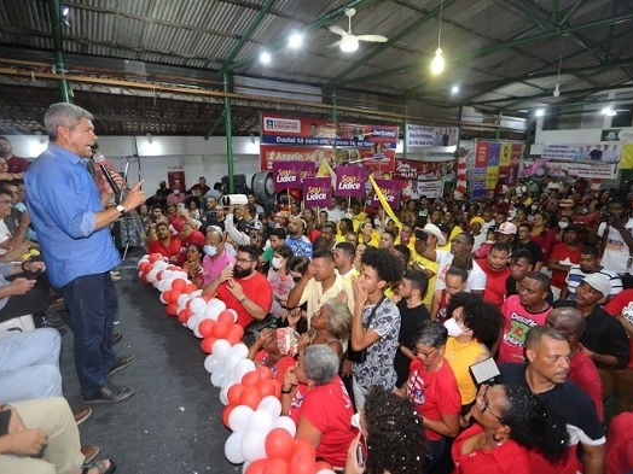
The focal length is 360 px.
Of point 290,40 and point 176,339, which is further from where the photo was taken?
point 290,40

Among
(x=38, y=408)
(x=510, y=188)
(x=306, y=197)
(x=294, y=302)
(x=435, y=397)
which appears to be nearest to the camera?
(x=38, y=408)

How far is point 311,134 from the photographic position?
1057 cm

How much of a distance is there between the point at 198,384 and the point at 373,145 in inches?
408

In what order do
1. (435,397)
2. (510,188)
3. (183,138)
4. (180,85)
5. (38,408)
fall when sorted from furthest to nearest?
(510,188)
(183,138)
(180,85)
(435,397)
(38,408)

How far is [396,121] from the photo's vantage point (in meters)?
13.8

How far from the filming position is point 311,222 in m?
7.04

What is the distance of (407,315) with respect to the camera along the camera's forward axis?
289 centimetres

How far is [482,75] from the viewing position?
13.3 m

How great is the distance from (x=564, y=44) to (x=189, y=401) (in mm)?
15068

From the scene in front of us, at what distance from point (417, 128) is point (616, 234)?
10.0m

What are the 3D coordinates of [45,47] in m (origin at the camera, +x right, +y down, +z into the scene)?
(-5.29, -3.70, 6.91)

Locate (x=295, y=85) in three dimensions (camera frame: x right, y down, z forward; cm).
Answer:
(-66, -474, 1106)

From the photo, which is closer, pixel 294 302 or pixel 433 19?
pixel 294 302

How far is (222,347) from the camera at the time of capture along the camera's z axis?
10.6 feet

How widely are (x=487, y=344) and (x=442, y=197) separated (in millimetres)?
11911

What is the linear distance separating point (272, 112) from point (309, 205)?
5224 mm

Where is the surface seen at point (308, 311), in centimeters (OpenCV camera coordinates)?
(-7, 68, 324)

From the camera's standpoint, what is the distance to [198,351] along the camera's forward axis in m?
3.88

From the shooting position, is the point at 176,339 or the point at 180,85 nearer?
the point at 176,339

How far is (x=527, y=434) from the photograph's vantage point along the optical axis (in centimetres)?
165

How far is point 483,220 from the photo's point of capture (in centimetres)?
686

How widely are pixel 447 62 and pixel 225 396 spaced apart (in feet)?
35.9
